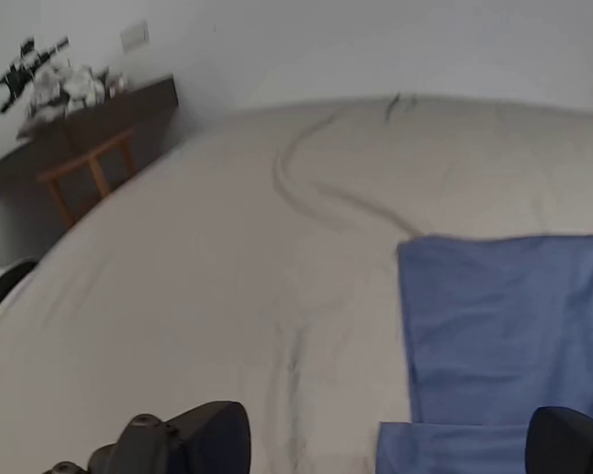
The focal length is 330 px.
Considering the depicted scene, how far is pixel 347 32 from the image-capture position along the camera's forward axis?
1046 millimetres

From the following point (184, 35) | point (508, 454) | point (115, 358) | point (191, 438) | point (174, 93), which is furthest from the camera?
point (174, 93)

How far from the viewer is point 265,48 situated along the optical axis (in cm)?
116.4

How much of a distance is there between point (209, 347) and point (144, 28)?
4.986 ft

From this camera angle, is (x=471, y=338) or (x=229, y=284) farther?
(x=229, y=284)

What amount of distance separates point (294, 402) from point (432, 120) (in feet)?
2.767

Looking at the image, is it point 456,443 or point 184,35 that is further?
point 184,35

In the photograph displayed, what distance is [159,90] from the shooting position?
1.279 meters

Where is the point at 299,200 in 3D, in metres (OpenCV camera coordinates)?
(0.004, -0.060, 0.551)

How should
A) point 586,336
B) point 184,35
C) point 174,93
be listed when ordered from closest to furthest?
point 586,336, point 184,35, point 174,93

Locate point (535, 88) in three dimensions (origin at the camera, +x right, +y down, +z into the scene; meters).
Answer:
(0.849, -0.590, 0.917)

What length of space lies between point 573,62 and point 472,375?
1291 mm

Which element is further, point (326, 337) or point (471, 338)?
point (326, 337)

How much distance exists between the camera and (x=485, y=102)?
980 millimetres

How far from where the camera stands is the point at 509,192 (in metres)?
0.454

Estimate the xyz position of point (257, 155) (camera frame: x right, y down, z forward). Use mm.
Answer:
(-99, -196, 794)

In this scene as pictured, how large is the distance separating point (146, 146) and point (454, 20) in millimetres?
1488

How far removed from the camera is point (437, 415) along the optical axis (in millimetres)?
209

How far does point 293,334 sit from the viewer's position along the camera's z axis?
0.317 m

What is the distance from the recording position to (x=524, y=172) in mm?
503

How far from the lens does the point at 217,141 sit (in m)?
0.999

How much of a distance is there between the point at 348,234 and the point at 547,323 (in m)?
0.273

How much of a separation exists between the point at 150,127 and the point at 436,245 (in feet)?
5.068
